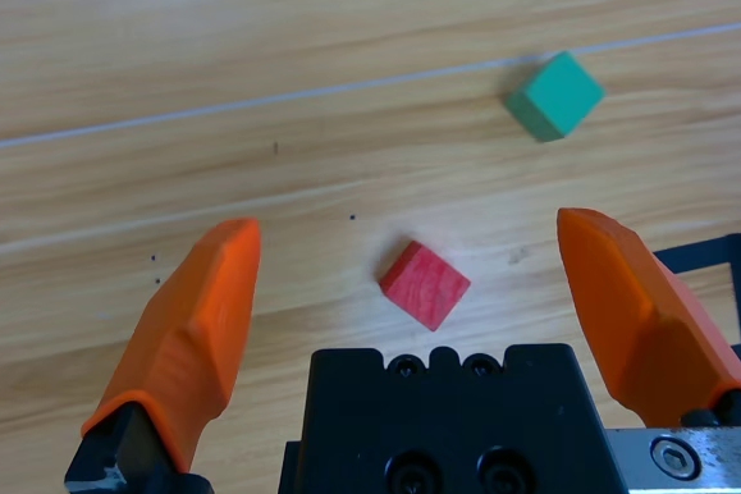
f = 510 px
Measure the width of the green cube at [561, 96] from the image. 5.3 cm
